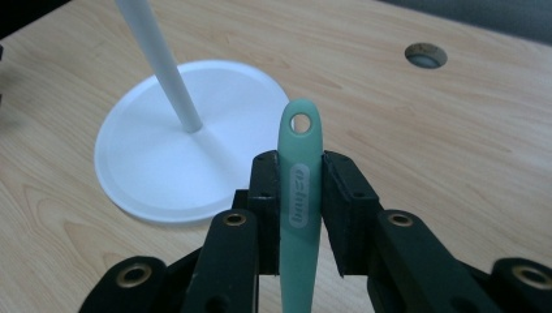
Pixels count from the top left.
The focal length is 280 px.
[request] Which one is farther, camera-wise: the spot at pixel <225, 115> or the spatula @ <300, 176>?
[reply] Farther: the spot at pixel <225, 115>
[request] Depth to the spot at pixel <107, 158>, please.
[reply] About 0.281 metres from the camera.
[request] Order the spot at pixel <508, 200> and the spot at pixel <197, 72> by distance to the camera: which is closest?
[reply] Going with the spot at pixel <508, 200>.
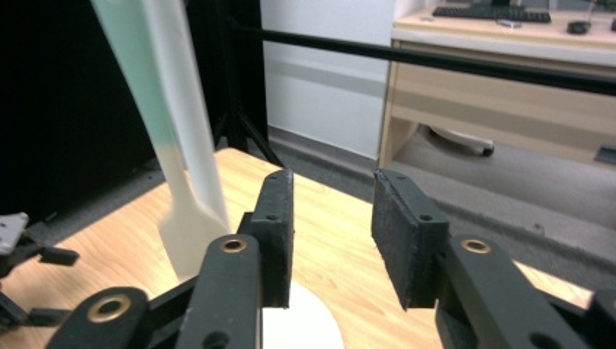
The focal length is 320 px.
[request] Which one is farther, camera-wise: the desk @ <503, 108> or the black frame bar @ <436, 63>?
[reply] Farther: the desk
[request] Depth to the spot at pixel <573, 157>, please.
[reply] About 1.178 metres from the camera.
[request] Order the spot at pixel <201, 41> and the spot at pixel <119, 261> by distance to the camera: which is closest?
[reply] Going with the spot at pixel <119, 261>.
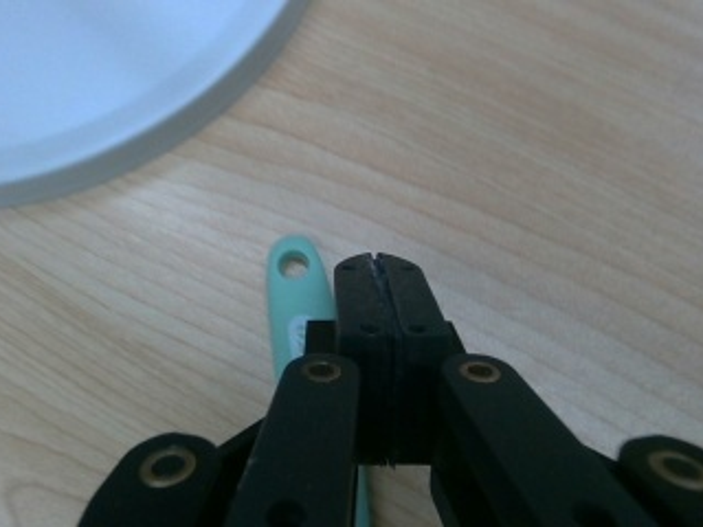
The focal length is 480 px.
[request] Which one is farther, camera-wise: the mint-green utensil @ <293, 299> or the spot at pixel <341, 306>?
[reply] Farther: the mint-green utensil @ <293, 299>
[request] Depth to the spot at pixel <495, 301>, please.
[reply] About 0.125 metres from the camera.
